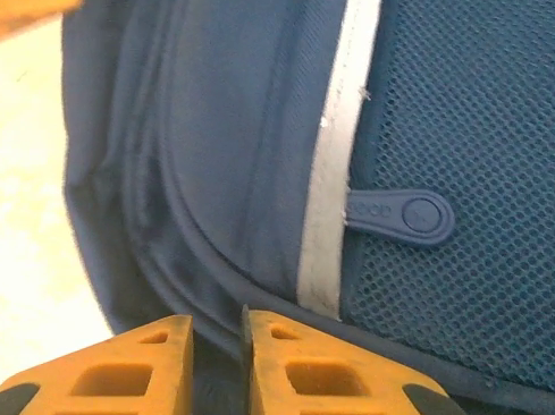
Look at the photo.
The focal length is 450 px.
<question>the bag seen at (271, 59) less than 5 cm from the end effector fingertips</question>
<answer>no</answer>
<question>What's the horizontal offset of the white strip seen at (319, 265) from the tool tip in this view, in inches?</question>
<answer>Maybe 0.9 in right.</answer>
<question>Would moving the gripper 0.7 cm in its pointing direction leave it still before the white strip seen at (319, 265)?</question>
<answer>yes</answer>
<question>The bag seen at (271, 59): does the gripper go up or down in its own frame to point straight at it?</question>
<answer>Move the gripper up.</answer>
